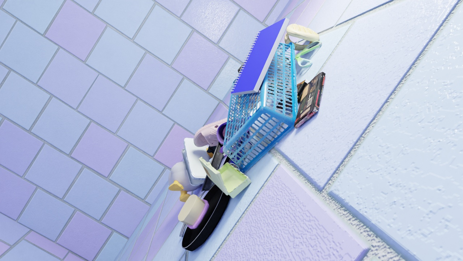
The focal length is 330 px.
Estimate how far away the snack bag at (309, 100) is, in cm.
77.7
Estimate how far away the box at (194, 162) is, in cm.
132.4
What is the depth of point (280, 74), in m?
1.089
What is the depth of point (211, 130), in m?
1.246
